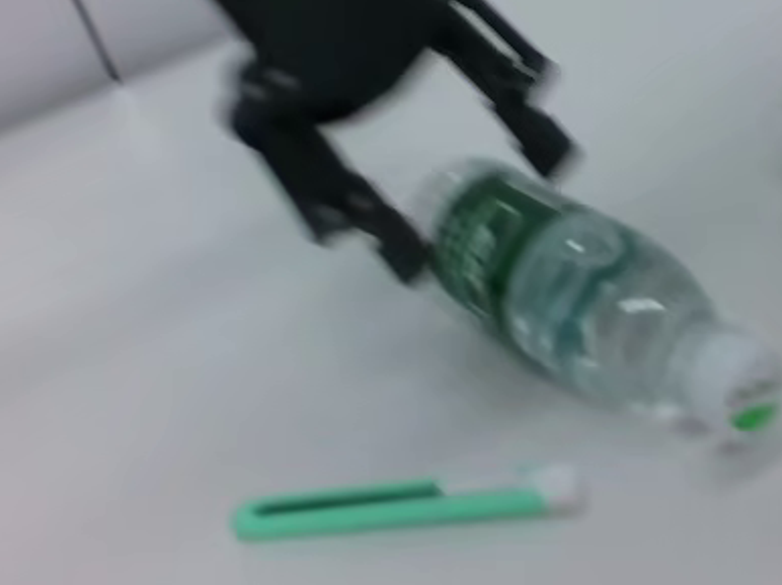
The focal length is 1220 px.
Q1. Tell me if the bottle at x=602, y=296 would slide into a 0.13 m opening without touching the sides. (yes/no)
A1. yes

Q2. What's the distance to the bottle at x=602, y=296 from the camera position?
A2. 423 mm

